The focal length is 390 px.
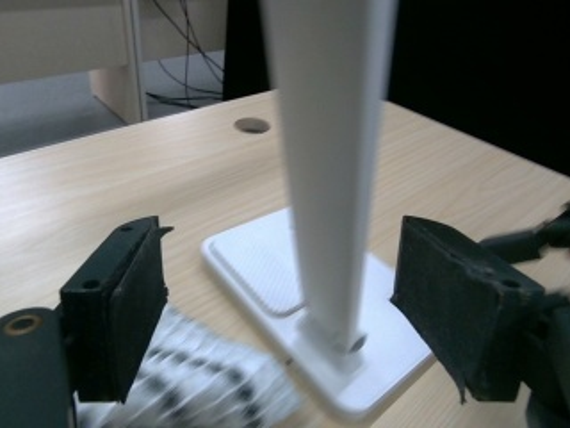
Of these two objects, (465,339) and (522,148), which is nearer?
(465,339)

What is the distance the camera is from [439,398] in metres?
0.252

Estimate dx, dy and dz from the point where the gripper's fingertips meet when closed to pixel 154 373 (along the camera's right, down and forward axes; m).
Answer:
(-0.066, 0.074, 0.075)

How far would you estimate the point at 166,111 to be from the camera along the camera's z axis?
6.368 ft

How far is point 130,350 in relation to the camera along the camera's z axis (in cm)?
7.3

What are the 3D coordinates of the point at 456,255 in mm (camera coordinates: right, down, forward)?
(35, 8, 82)

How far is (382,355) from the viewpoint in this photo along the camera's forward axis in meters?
0.253

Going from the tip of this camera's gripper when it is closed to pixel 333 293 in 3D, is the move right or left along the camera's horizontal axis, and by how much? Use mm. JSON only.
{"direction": "right", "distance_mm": 25}

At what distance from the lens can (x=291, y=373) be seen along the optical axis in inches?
9.77

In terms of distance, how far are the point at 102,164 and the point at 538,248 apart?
40.5 cm

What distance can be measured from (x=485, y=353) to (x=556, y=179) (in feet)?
1.751

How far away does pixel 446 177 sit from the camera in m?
0.480

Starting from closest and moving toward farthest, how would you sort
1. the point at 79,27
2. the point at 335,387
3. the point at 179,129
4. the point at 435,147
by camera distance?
the point at 335,387 < the point at 179,129 < the point at 435,147 < the point at 79,27

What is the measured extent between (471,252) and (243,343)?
0.209 meters

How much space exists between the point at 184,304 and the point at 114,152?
243 millimetres

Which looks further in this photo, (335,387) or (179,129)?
(179,129)

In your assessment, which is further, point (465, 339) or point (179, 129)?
point (179, 129)

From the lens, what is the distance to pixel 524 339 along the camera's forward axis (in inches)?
2.76

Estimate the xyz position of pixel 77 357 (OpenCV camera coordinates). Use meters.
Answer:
(-0.037, 0.025, 0.065)

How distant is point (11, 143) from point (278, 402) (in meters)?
1.860

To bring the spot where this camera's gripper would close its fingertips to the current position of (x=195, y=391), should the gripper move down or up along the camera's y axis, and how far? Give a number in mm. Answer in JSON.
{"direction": "down", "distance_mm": 82}

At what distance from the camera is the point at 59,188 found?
37.1 centimetres

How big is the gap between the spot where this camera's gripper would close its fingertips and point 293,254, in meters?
0.201

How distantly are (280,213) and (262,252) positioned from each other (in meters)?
0.061

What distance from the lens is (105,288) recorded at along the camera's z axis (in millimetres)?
65

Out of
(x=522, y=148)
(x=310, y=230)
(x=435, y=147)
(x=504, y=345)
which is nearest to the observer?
(x=504, y=345)

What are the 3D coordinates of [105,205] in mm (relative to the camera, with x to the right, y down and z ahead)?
(-173, -8, 357)
